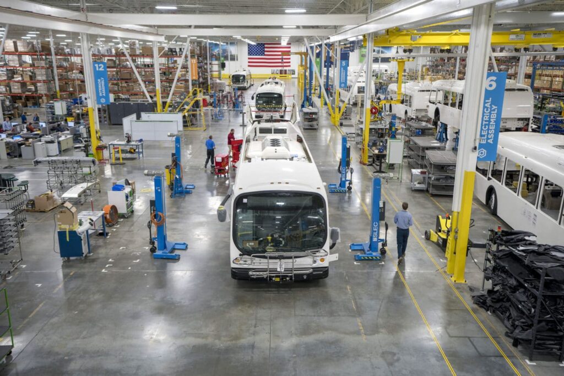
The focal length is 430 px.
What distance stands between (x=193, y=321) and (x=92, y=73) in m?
15.8

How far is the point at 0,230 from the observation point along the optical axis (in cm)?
1046

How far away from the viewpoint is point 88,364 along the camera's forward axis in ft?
23.3

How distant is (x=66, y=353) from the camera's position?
7.38m

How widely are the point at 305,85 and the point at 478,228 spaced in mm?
25656

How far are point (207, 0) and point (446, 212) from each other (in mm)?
16914

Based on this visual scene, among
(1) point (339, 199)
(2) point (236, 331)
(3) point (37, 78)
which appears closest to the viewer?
(2) point (236, 331)

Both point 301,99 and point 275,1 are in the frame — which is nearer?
point 275,1

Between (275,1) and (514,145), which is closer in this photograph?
(514,145)

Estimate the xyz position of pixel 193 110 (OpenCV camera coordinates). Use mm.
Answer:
(-6889, -6009, 33656)

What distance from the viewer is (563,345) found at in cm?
718

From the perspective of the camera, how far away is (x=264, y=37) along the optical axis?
51.3 m

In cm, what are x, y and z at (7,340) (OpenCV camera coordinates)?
(-491, 273, 773)

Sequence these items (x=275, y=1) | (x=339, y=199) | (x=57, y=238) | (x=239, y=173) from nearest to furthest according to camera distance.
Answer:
(x=239, y=173), (x=57, y=238), (x=339, y=199), (x=275, y=1)

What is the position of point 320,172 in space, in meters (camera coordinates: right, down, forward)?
(1.71, -0.68, 19.05)

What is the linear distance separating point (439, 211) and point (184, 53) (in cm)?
2159

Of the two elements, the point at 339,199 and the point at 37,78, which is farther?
the point at 37,78

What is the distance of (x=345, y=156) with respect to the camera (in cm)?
1602

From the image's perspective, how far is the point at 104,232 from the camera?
40.1 ft

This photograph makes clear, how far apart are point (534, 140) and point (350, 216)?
18.9 ft

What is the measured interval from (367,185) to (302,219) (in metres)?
8.58

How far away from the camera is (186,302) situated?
353 inches

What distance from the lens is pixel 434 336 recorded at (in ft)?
25.9
